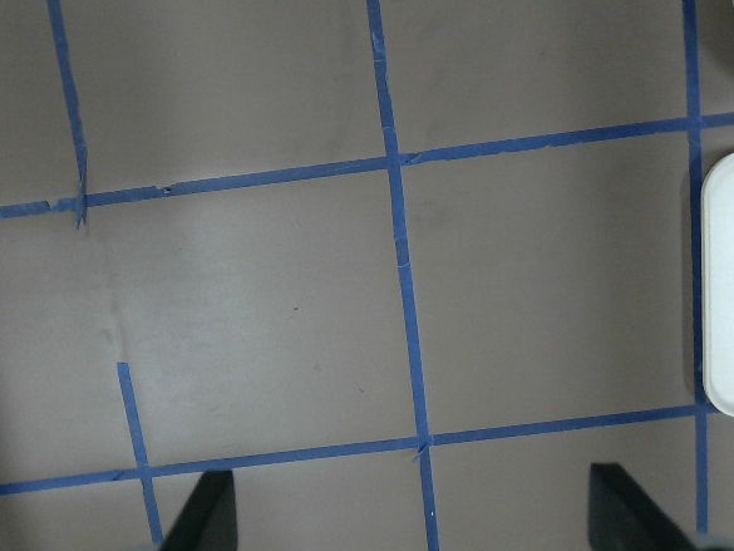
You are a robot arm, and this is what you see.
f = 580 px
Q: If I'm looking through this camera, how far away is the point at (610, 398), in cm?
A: 49.7
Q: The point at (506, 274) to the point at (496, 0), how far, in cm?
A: 21.3
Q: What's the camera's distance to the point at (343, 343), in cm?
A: 49.0
